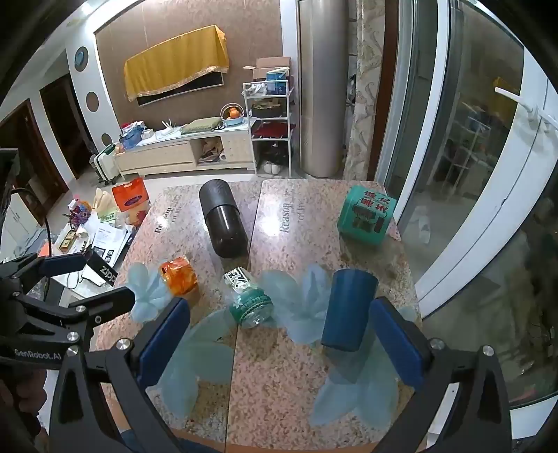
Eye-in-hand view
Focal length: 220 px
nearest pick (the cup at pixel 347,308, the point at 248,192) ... the cup at pixel 347,308
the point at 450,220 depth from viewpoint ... 54 inches
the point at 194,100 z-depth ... 65 inches
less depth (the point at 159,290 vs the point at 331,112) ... the point at 159,290
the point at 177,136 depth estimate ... 66 inches
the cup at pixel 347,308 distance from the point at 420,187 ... 38 inches
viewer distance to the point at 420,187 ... 37 inches
